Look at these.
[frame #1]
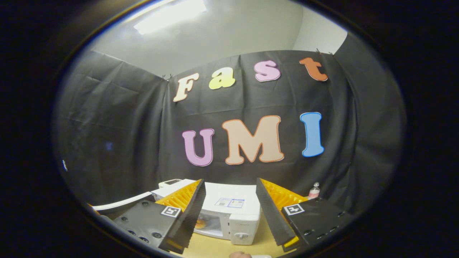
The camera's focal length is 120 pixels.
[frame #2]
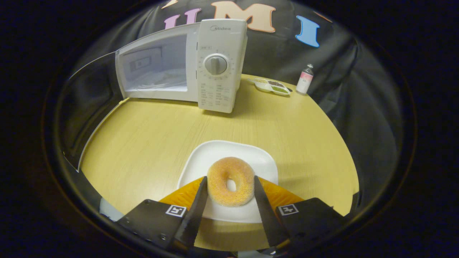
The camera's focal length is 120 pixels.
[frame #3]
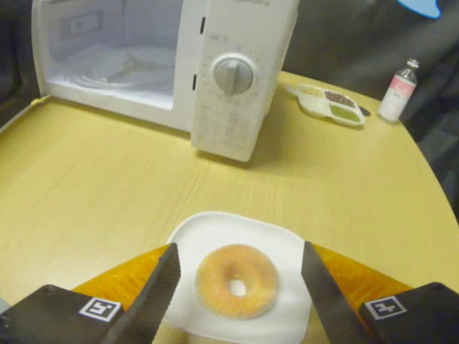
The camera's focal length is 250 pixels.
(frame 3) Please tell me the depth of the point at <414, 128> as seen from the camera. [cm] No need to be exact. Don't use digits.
Sixty-two centimetres

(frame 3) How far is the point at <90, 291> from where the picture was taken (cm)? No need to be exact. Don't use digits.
Nine centimetres

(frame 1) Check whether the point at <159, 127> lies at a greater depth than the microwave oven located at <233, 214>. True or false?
True

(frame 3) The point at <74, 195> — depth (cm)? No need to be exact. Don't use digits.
Twenty-three centimetres

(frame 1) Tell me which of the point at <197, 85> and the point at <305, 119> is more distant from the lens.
The point at <197, 85>

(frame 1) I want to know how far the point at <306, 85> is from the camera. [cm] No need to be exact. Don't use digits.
Sixty centimetres

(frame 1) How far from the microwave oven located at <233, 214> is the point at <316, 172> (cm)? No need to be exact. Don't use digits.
Sixty centimetres

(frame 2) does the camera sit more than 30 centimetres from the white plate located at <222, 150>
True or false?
False

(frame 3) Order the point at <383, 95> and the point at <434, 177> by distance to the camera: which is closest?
The point at <434, 177>

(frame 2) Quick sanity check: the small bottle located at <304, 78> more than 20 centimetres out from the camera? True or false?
True

